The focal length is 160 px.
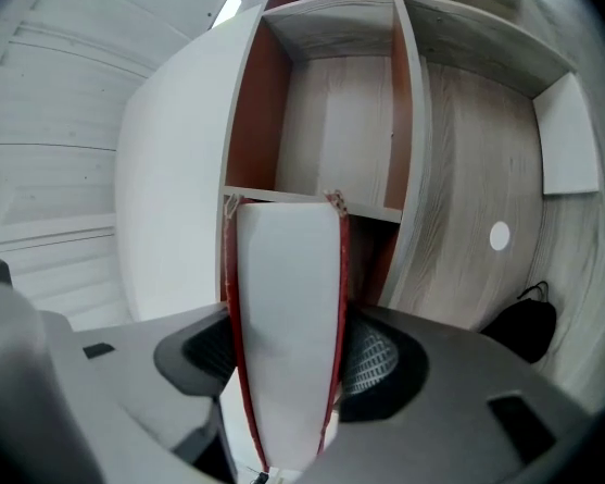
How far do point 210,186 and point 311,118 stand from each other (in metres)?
0.318

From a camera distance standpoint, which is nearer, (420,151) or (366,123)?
(420,151)

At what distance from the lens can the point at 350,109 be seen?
22.7cm

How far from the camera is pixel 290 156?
27.9 centimetres

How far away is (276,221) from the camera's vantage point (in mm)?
75

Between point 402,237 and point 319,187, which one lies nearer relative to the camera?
point 402,237

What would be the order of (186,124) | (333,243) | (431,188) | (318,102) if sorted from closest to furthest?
1. (333,243)
2. (431,188)
3. (318,102)
4. (186,124)

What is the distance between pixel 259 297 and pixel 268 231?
0.032 meters

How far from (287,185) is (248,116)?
0.453ft

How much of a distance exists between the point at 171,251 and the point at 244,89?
632 mm

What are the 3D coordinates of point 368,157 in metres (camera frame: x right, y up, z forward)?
(0.110, 0.135, 0.238)

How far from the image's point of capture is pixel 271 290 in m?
0.075

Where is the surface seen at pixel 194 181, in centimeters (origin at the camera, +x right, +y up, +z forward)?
(-32.4, 18.0, 41.4)

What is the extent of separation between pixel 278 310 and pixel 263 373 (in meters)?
0.042

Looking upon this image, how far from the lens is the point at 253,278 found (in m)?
0.076

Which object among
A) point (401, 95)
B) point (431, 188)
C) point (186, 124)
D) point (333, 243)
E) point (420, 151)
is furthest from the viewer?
point (186, 124)

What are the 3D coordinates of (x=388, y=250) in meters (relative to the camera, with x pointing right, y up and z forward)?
(0.084, -0.010, 0.154)

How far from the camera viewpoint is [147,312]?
859 mm

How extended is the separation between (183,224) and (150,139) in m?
0.515

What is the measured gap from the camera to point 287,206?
0.246 ft

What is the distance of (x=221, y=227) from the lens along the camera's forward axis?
0.201 meters

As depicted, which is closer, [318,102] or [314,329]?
[314,329]

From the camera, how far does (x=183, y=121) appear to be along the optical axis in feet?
1.295
